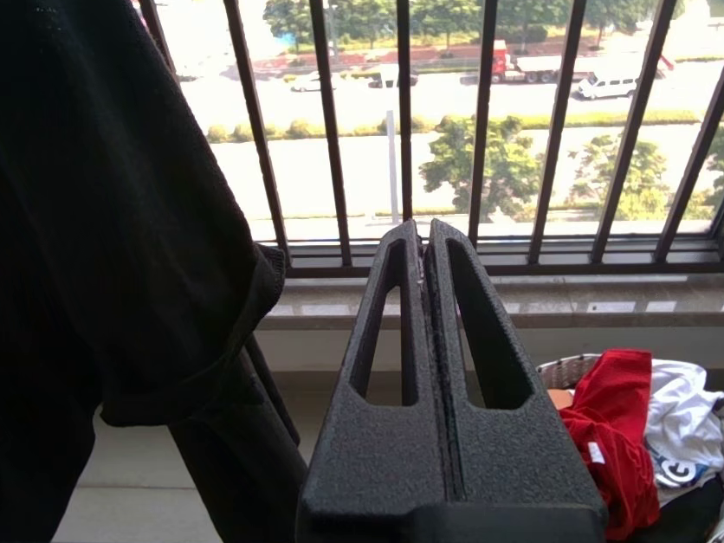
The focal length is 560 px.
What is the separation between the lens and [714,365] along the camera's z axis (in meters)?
1.195

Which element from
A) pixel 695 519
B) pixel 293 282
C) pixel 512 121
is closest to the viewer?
pixel 695 519

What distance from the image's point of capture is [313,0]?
821 millimetres

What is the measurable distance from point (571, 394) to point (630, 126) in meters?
0.457

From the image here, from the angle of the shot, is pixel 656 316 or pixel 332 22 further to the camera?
pixel 656 316

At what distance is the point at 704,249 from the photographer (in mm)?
1117

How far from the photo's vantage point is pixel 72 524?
46.07 inches

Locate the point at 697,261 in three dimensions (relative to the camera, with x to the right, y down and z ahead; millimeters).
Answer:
(666, -19, 1096)

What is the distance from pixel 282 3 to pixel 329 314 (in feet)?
1.912

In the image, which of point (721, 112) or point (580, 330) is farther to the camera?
point (580, 330)

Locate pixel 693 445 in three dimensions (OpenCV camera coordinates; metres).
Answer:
(0.489, 0.257, 0.820)

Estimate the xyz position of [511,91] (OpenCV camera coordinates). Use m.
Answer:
(0.248, -0.300, 0.923)

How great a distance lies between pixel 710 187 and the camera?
106.9cm

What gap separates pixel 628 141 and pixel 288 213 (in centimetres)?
64.4

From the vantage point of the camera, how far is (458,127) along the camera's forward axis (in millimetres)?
976

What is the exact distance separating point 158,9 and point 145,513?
38.07 inches

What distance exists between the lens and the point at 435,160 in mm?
1030

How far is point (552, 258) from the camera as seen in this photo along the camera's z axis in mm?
1128

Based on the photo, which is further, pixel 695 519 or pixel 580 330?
pixel 580 330

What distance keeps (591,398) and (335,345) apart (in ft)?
1.777

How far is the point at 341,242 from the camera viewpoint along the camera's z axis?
112.7cm

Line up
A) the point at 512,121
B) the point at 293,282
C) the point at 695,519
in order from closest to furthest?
the point at 695,519, the point at 512,121, the point at 293,282

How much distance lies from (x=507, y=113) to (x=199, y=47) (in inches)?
20.45
